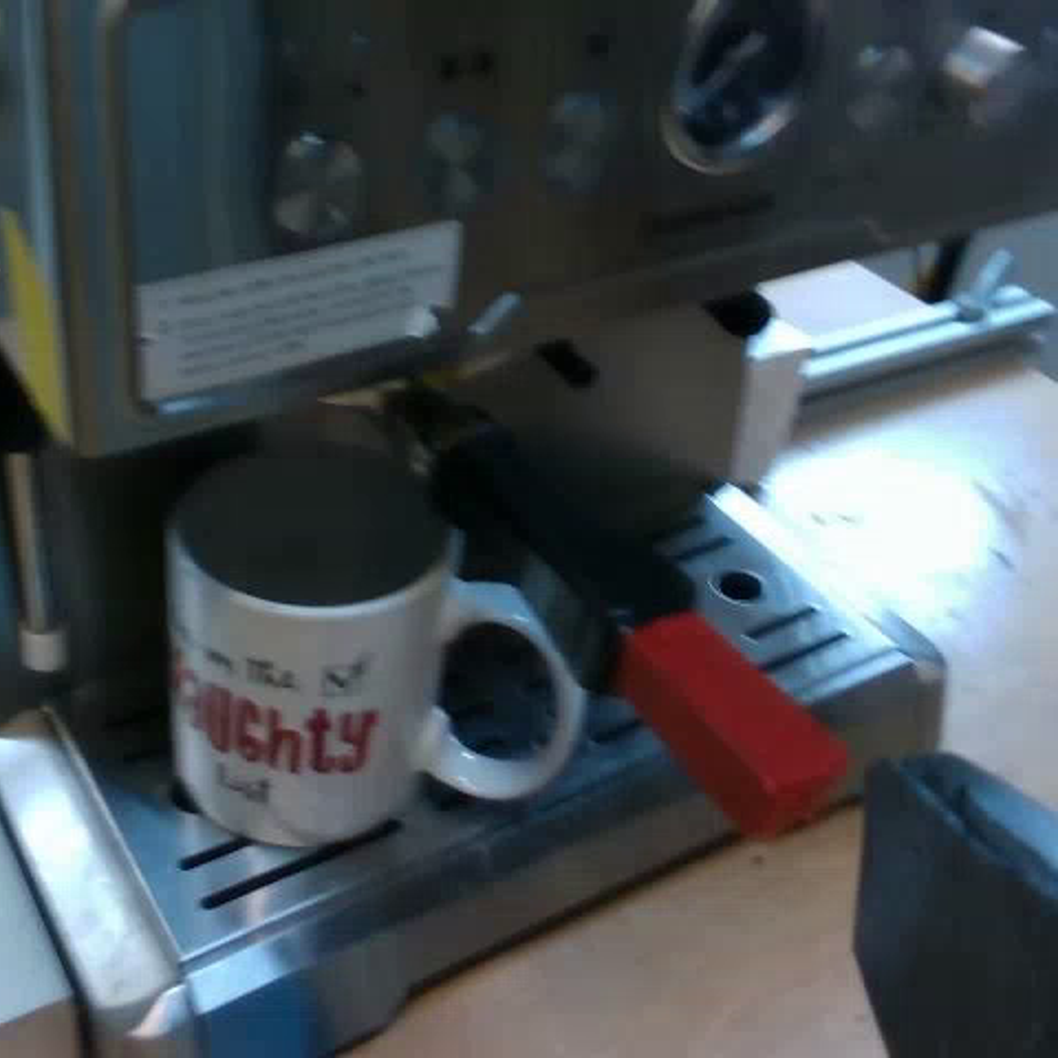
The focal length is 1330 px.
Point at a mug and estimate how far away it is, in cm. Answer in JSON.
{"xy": [320, 605], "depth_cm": 35.8}
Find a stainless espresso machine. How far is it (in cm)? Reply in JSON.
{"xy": [159, 225], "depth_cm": 24.0}
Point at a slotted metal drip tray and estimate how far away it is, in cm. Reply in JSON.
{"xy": [223, 891], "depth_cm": 38.8}
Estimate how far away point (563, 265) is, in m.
0.295
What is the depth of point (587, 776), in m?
0.430
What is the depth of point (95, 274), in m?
0.240
